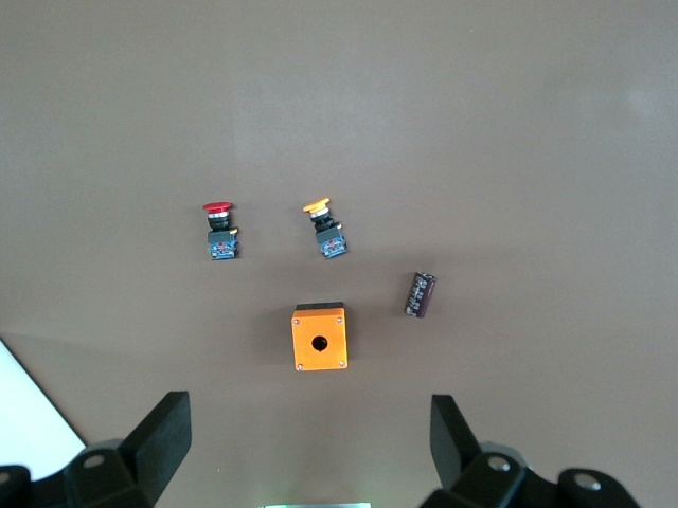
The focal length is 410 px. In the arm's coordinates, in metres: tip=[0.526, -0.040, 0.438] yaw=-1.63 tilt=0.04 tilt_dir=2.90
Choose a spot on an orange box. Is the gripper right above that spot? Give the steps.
Orange box: pixel (319, 323)
Spot straight below the gripper: (333, 252)
Gap right in the picture ≈ -0.020 m
Gap up in the picture ≈ -0.092 m
Picture right, in the arm's axes = (cos(yaw), sin(yaw)) = (cos(-1.63), sin(-1.63)) = (-0.059, -0.998)
Picture up, in the arm's axes = (-sin(yaw), cos(yaw)) = (0.998, -0.059)
Move = gap right × picture right + gap up × picture up = -0.020 × (-0.059, -0.998) + (-0.092) × (0.998, -0.059) = (-0.091, 0.025) m
Target = tip + move = (0.526, -0.040) + (-0.091, 0.025) = (0.435, -0.015) m
Distance to move = √((-0.091)² + 0.025²) = 0.094 m
Lined up (within 0.02 m)? 0.094 ≥ 0.02, so no
